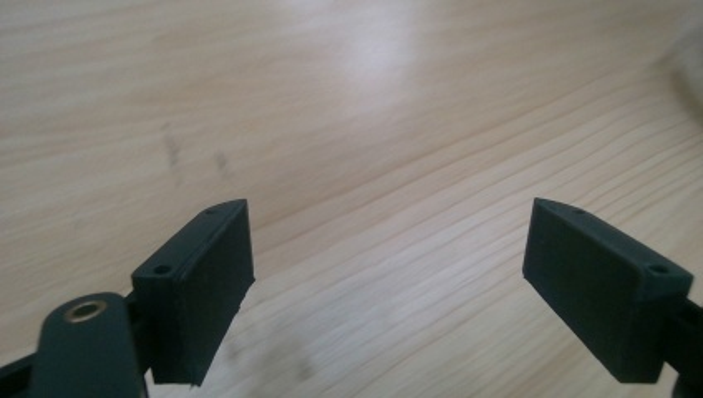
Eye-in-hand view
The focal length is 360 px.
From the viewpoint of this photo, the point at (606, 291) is 7 centimetres away.
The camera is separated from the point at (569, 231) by 8 centimetres.
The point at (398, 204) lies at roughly 17 centimetres from the camera.
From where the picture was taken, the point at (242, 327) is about 13 centimetres away.
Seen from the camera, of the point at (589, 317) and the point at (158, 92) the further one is the point at (158, 92).
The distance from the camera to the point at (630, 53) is 25 centimetres.
